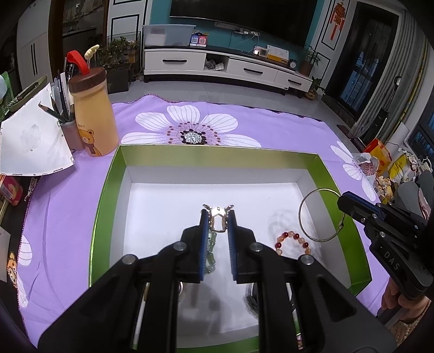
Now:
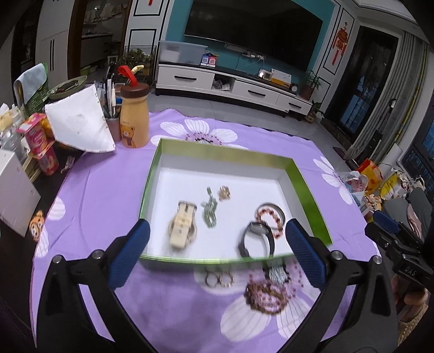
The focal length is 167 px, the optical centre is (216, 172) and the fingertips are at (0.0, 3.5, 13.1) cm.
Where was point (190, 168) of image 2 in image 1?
[172, 180]
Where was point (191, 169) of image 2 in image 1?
[174, 181]
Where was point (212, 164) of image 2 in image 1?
[203, 172]
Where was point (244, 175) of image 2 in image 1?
[251, 181]
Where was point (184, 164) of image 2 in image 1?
[162, 176]
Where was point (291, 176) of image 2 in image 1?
[315, 175]
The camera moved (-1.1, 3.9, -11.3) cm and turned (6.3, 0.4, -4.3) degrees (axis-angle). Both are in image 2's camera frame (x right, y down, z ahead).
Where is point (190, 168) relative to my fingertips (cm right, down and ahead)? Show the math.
In image 1: (172, 180)
Lens distortion: small
Corrected for the turn = (172, 180) rotated by (-6.3, -0.4, 4.3) degrees = (169, 195)
Disparity in y = 195 − 168 = 27 px
Pixels from centre = 195 − 172 = 23 px
Depth = (focal length × move down − pixels from centre × move ahead) / disparity = (167 × 3.9 − 23 × (-11.3)) / 27 = (651.3 − (-259.9)) / 27 = 911.2 / 27 = 33.7 cm
Right of the camera ≈ -5.4 cm
Down from the camera ≈ -0.8 cm
Offset = (right, down, depth) − fingertips = (-5.4, -0.8, 33.7) − (0.0, 3.5, 13.1) = (-5.4, -4.3, 20.6) cm
Between the fingers? no
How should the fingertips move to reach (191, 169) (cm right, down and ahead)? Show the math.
In image 1: (174, 181)
Lens distortion: small
Corrected for the turn = (174, 181) rotated by (-6.3, -0.4, 4.3) degrees = (171, 196)
Disparity in y = 196 − 169 = 27 px
Pixels from centre = 196 − 172 = 24 px
Depth = (focal length × move down − pixels from centre × move ahead) / disparity = (167 × 3.9 − 24 × (-11.3)) / 27 = (651.3 − (-271.2)) / 27 = 922.5 / 27 = 34.2 cm
Right of the camera = (x − centre x) × depth / focal length = (191 − 216) × 34.2 / 167 = -5.1 cm
Down from the camera = (y − centre y) × depth / focal length = (169 − 172) × 34.2 / 167 = -0.6 cm
Offset = (right, down, depth) − fingertips = (-5.1, -0.6, 34.2) − (0.0, 3.5, 13.1) = (-5.1, -4.1, 21.1) cm
Between the fingers? no
